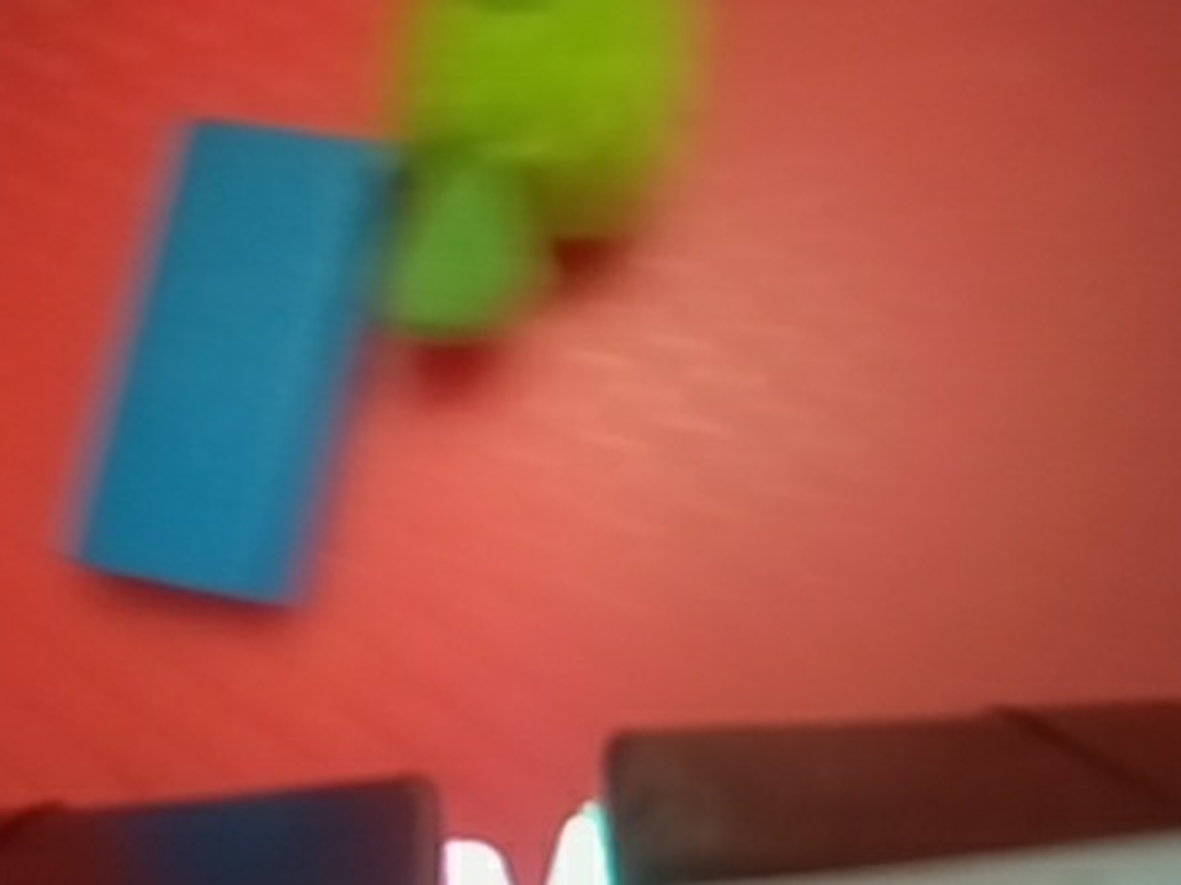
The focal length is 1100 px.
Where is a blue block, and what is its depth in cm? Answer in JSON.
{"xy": [257, 296], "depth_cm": 14.2}
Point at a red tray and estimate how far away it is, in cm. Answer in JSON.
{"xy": [1063, 339], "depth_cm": 15.8}
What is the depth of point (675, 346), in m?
0.159
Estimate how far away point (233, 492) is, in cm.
13.9
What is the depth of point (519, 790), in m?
0.150
